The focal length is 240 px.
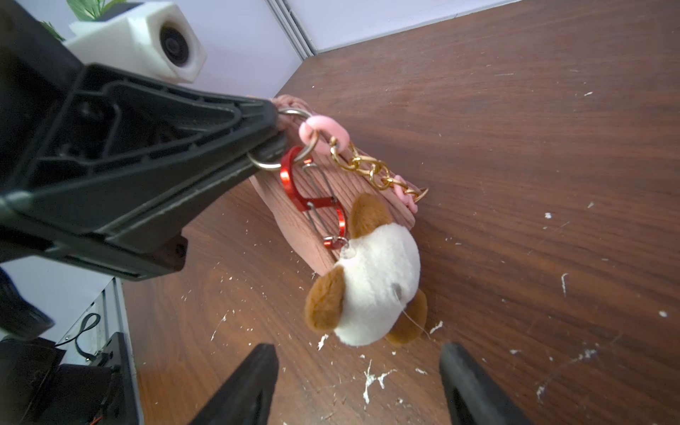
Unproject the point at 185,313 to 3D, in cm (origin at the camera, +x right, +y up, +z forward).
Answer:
(-25.5, -14.3, 36.7)

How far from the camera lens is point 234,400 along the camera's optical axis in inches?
2.68

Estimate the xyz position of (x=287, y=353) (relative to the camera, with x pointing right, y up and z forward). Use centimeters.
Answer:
(-6.4, -13.3, 24.2)

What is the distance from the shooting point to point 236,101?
0.383 ft

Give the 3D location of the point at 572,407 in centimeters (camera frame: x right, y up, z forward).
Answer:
(12.5, -10.2, 13.3)

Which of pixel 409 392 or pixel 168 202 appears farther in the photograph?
pixel 409 392

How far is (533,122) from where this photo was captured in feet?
0.809

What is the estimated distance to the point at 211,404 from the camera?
0.214 ft

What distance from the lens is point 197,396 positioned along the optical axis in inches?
10.60

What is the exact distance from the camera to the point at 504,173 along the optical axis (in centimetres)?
23.1

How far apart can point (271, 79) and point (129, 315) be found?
0.636 meters

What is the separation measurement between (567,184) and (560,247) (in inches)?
2.20

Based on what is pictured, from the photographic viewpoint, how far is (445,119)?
0.318 metres

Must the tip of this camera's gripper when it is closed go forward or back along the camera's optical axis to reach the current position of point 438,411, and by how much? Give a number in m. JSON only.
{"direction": "forward", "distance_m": 0.065}

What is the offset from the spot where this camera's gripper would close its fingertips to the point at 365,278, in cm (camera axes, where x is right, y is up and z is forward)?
(0.8, 1.9, 3.1)

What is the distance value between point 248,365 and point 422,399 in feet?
0.471

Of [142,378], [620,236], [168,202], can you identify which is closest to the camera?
[168,202]

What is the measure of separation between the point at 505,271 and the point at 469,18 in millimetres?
439

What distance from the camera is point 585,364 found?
139mm

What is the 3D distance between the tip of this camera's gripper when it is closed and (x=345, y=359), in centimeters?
13.4

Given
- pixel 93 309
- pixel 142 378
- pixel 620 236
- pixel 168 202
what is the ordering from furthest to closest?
pixel 93 309 > pixel 142 378 > pixel 620 236 > pixel 168 202

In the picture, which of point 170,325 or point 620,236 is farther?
point 170,325

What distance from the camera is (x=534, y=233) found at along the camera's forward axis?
0.619 feet

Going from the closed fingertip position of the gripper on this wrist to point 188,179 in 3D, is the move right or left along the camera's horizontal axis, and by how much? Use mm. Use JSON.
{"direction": "left", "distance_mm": 71}

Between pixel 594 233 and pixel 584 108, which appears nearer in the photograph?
pixel 594 233

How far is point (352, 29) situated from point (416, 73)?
28.6 centimetres

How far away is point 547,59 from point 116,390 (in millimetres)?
692
